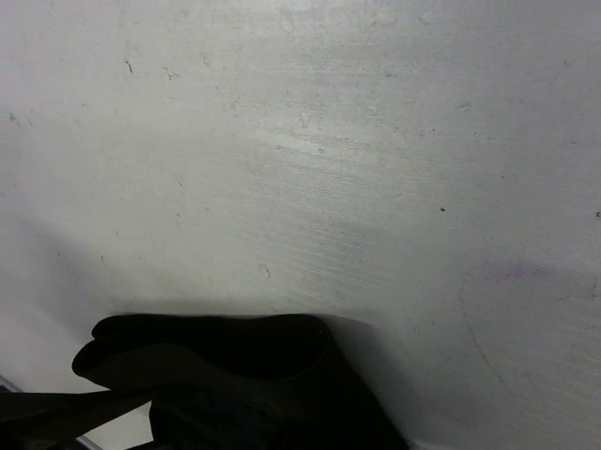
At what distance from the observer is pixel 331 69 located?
0.093 m

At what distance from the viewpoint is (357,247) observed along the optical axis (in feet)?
0.443

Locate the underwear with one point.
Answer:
(235, 375)

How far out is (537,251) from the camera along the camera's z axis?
0.333 feet

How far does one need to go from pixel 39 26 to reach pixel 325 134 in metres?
0.119

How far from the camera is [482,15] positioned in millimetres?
69

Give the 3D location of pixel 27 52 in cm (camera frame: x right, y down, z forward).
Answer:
(-11.7, -7.5, 15.3)

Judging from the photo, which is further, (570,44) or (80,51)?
(80,51)

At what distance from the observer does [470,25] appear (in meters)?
0.072

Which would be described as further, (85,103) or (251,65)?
(85,103)

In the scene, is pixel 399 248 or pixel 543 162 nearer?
pixel 543 162

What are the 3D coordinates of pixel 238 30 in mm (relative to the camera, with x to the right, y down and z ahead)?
(-18, -53, 97)

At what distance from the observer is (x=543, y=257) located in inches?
4.01

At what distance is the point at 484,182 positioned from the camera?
0.311 feet

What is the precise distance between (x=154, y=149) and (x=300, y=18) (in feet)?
0.314

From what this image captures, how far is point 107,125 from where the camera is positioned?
16.2 centimetres
